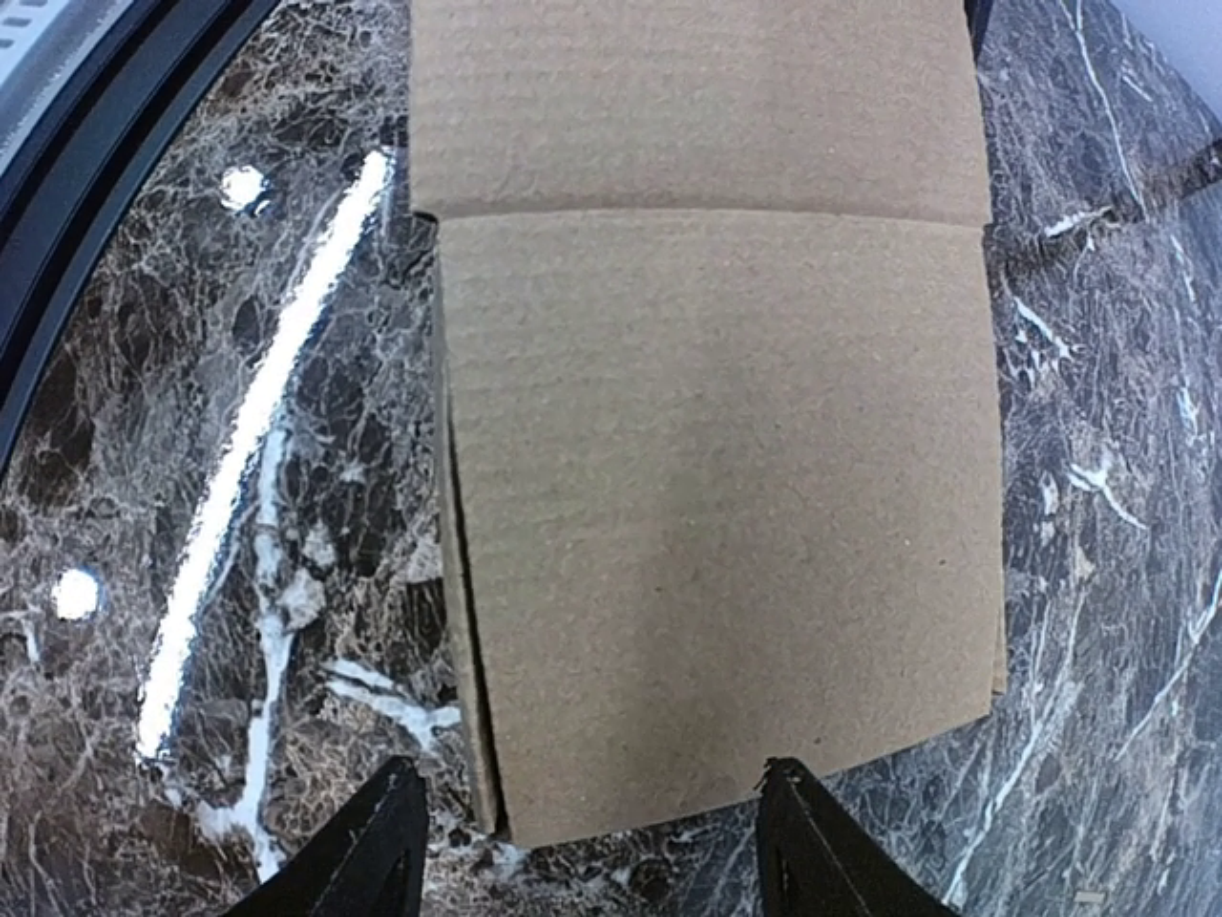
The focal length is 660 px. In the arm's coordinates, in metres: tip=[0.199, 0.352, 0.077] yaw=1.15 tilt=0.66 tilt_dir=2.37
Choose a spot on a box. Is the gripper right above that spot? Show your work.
Box: pixel (718, 449)
Going straight down, the gripper lands at: (589, 784)
Offset right in the picture ≈ 0.020 m
Offset up in the picture ≈ 0.054 m
Picture right, in the arm's axes = (cos(yaw), sin(yaw)) = (cos(1.15), sin(1.15)) = (0.408, 0.913)
Picture up, in the arm's axes = (-sin(yaw), cos(yaw)) = (-0.913, 0.408)
Move = offset right × picture right + offset up × picture up = 0.020 × (0.408, 0.913) + 0.054 × (-0.913, 0.408) = (-0.041, 0.040) m
Goal = tip + move = (0.199, 0.352) + (-0.041, 0.040) = (0.158, 0.392) m
Distance to move = √((-0.041)² + 0.040²) = 0.057 m
Lined up (within 0.02 m)? 0.057 ≥ 0.02, so no
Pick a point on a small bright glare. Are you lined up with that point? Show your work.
Small bright glare: pixel (79, 591)
Going straight down, the gripper lands at: (589, 784)
Offset right in the picture ≈ -0.122 m
Offset up in the picture ≈ 0.024 m
Picture right, in the arm's axes = (cos(yaw), sin(yaw)) = (cos(1.15), sin(1.15)) = (0.408, 0.913)
Picture up, in the arm's axes = (-sin(yaw), cos(yaw)) = (-0.913, 0.408)
Move = offset right × picture right + offset up × picture up = -0.122 × (0.408, 0.913) + 0.024 × (-0.913, 0.408) = (-0.072, -0.102) m
Goal = tip + move = (0.199, 0.352) + (-0.072, -0.102) = (0.127, 0.250) m
Distance to move = √((-0.072)² + (-0.102)²) = 0.125 m
Lined up (within 0.02 m)? 0.125 ≥ 0.02, so no
